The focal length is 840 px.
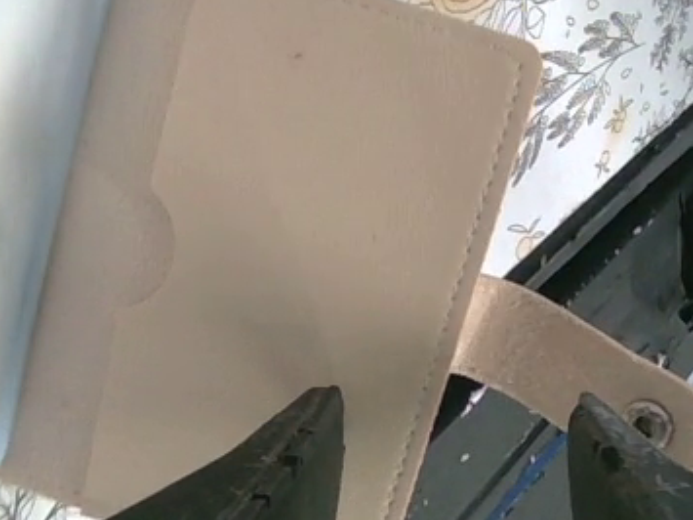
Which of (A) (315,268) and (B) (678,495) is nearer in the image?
(B) (678,495)

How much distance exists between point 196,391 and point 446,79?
7.1 cm

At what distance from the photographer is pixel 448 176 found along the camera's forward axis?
0.141 metres

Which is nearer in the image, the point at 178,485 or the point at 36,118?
the point at 178,485

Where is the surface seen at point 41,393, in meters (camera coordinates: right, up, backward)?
(-0.056, -0.025, -0.165)

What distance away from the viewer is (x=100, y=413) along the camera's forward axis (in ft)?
0.529

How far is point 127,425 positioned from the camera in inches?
6.29

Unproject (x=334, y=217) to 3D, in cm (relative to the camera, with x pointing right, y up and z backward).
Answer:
(-0.1, 0.7, -14.6)

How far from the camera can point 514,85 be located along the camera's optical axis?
0.136 metres

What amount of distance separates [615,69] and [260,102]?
0.183m

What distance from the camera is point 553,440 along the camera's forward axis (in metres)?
0.330

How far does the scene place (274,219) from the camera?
0.149 meters

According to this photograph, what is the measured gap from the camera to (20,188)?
15.7cm

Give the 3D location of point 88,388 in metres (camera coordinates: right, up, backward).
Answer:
(-0.047, -0.024, -0.161)

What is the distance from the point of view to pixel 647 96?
1.012 ft

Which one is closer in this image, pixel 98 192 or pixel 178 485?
pixel 178 485

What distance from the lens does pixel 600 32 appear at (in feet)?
0.896

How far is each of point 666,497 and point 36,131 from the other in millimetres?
122

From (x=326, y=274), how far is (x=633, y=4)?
19.3cm

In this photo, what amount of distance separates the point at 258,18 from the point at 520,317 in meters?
0.068

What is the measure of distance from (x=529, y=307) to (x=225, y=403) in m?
0.057
